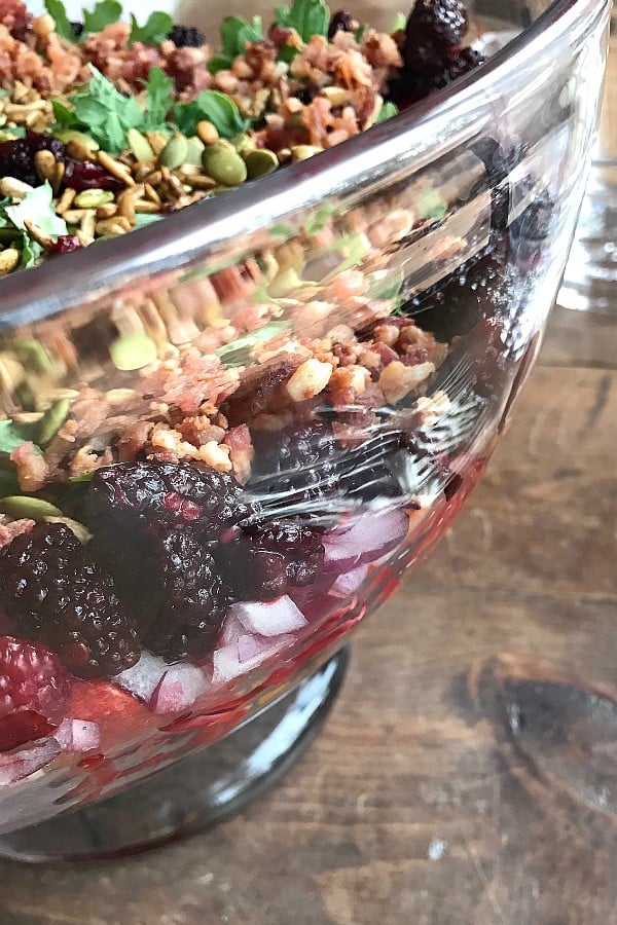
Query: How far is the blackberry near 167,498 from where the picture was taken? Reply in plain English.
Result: 203 mm from the camera.
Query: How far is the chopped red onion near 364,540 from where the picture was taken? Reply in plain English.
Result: 229 mm from the camera.
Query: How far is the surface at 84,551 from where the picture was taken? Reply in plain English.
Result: 204 mm from the camera.
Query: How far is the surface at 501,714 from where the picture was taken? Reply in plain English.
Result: 308 mm from the camera.
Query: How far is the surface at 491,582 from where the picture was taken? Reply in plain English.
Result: 334 mm from the camera.
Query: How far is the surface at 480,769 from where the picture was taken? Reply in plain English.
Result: 299 mm from the camera.
